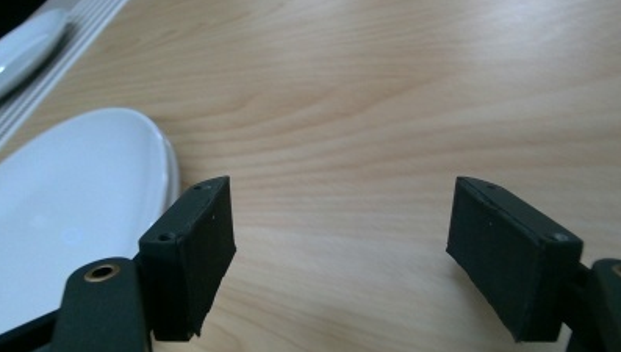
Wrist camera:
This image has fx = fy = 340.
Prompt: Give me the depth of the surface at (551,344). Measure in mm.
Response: 76

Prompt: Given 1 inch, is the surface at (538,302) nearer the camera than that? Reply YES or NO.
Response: NO.

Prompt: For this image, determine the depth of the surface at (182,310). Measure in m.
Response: 0.068

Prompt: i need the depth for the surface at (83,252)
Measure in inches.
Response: 7.1

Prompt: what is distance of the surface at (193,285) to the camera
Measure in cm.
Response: 7.0

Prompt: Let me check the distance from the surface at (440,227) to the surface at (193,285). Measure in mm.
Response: 87

